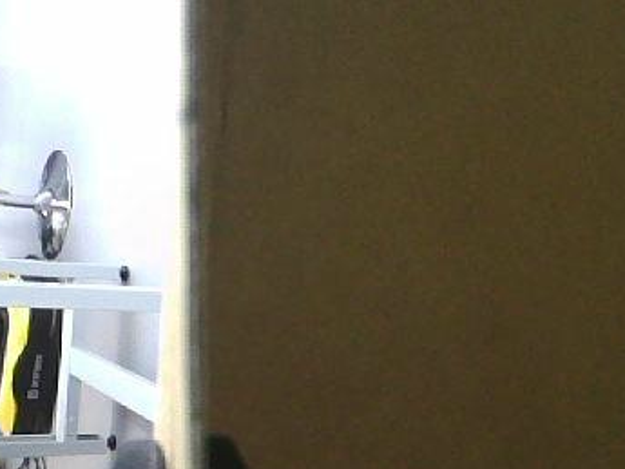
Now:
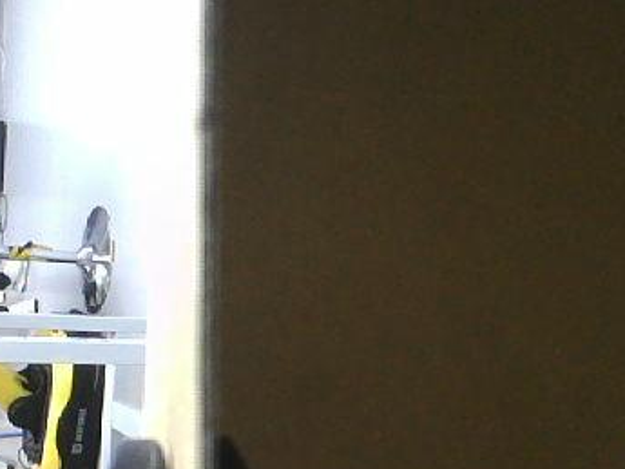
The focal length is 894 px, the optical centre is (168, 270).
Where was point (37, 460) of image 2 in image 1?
out of view
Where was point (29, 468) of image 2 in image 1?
out of view
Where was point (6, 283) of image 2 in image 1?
out of view
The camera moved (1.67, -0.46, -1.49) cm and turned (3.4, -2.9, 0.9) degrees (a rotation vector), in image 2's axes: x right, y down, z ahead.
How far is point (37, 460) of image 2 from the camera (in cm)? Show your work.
Match in image 1: out of view, so can't triangulate
Estimated depth: about 349.0 cm
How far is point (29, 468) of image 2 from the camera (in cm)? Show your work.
Match in image 1: out of view, so can't triangulate
Estimated depth: about 363.1 cm
